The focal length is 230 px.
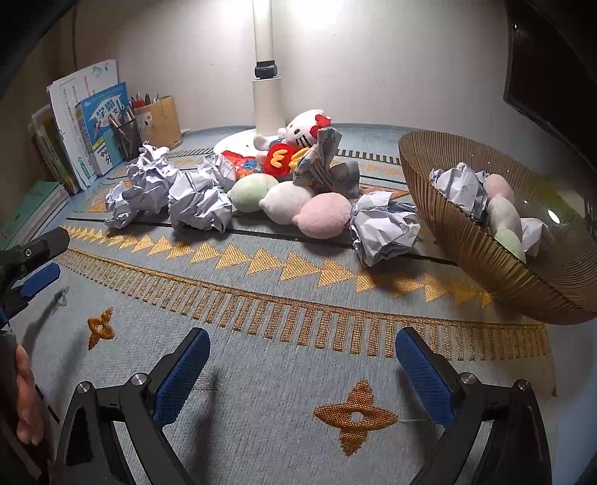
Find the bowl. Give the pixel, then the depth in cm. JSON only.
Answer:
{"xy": [485, 261], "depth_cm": 9.7}

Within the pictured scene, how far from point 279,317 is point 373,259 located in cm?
7.3

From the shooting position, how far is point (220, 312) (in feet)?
0.477

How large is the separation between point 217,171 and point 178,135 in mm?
316

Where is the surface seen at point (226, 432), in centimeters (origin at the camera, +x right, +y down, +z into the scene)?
(-4.0, 9.2, 9.4)

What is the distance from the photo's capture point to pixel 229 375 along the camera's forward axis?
11.7cm

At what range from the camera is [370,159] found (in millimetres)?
303

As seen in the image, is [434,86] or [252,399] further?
[434,86]

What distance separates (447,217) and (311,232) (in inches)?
3.89

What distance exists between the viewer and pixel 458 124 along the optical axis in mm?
290

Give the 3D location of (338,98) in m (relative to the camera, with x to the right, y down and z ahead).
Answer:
(0.068, -0.291, 0.327)

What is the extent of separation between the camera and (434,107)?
0.938ft

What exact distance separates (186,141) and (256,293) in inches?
17.64

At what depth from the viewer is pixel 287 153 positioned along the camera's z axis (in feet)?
0.675

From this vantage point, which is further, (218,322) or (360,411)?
(218,322)

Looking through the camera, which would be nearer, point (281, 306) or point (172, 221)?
point (281, 306)

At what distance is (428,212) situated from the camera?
13.3 cm

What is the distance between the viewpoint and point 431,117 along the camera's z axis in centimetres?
30.3

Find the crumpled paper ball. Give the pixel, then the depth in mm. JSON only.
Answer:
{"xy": [384, 228], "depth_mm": 137}
